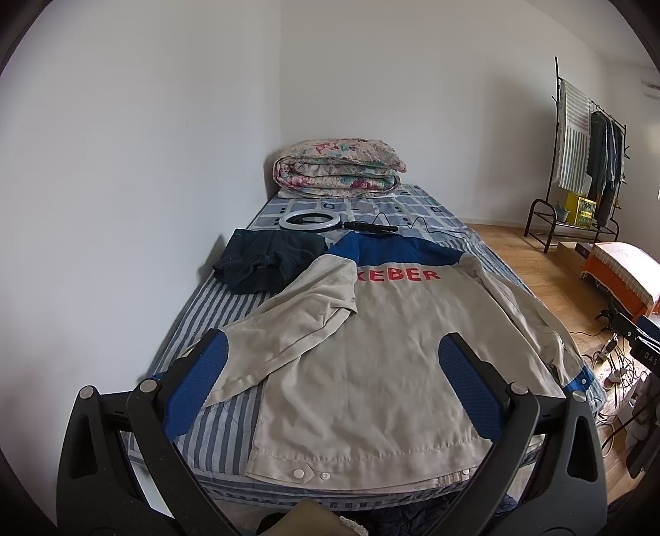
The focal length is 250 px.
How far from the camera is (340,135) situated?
5.524 ft

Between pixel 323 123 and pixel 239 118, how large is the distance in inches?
36.22

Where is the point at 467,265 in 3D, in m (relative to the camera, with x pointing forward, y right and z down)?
(0.692, 0.410, 0.009)

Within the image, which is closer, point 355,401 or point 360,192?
point 355,401

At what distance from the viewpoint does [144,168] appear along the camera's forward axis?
1.273 feet

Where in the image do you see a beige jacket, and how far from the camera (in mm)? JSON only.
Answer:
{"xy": [371, 363], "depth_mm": 438}

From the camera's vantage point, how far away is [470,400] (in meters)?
0.077

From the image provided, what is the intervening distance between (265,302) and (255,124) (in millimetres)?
970

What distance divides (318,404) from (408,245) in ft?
2.017

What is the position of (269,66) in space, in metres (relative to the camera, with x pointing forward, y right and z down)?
(1.172, -0.367, -1.176)

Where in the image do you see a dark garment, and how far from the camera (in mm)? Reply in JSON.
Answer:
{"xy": [264, 264], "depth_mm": 654}

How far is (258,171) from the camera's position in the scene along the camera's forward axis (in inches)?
48.64

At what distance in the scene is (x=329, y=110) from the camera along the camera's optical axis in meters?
1.584

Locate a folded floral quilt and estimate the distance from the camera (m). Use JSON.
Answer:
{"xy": [338, 169], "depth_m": 1.408}

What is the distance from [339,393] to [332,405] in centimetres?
2.5

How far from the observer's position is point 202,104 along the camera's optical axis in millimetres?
568

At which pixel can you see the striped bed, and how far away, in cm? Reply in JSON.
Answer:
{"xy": [215, 313], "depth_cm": 56.1}

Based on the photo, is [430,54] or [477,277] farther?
[430,54]

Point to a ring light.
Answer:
(309, 220)

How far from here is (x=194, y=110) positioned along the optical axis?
53.3cm

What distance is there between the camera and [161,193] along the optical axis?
0.461 metres

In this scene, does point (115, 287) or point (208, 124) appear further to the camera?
point (208, 124)
